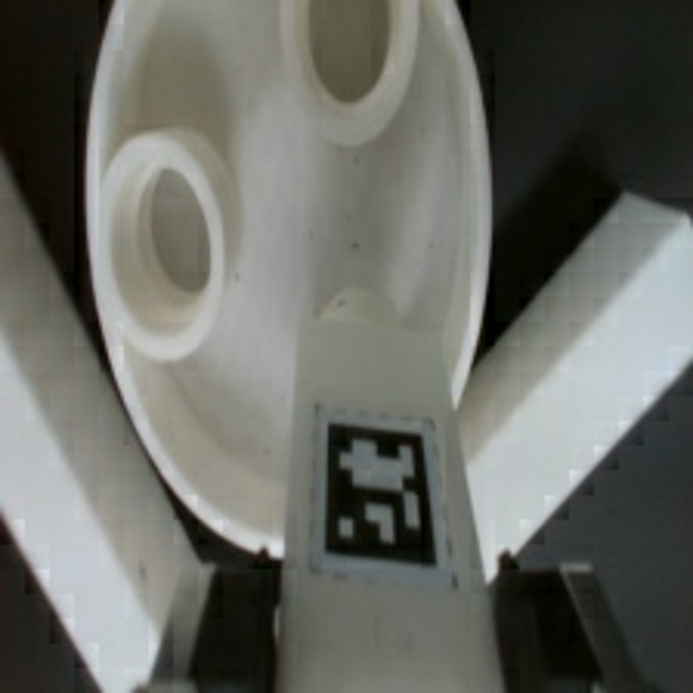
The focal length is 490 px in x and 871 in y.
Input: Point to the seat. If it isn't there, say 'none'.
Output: [295, 279]
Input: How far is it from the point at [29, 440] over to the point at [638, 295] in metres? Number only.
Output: 0.160
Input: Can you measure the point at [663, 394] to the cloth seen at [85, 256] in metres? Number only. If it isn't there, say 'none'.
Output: none
